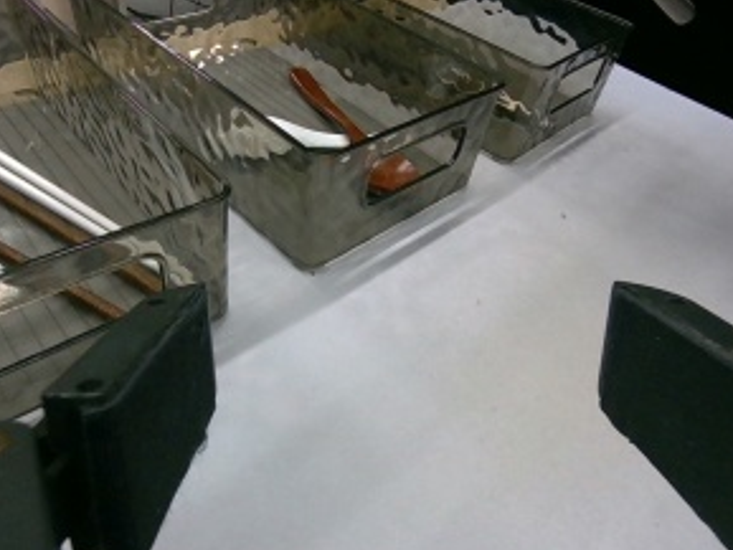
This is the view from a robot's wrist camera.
In camera coordinates, the surface at <343, 257> has a depth of 12.4 in.
Relative to the camera, the surface at <196, 117> sits at a depth of 12.3 in.
In camera coordinates, the surface at <166, 115> has a depth of 13.3 in.
The photo places the surface at <199, 145> at a depth of 12.7 in.
From where the picture was taken, the surface at <44, 368> is about 8.2 in away.
Comparing how far the surface at <115, 482> and the surface at <227, 353> are from the camera, the nearer is the surface at <115, 482>.
